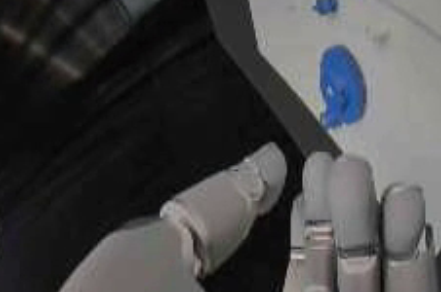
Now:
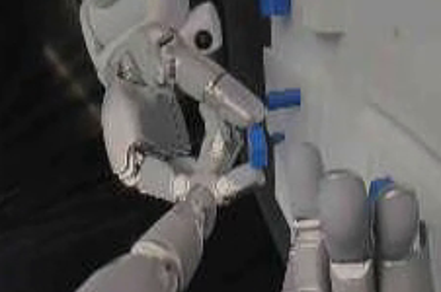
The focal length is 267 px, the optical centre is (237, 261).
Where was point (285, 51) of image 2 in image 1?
out of view
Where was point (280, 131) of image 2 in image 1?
out of view
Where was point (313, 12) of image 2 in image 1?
out of view
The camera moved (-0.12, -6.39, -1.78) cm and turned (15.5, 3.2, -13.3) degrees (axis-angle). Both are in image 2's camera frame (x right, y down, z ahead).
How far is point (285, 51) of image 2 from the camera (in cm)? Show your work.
Same point in image 1: out of view, so can't triangulate
Depth by eye ≈ 28.1 cm
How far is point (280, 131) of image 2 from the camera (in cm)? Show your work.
Same point in image 1: out of view, so can't triangulate
Depth by eye ≈ 34.6 cm
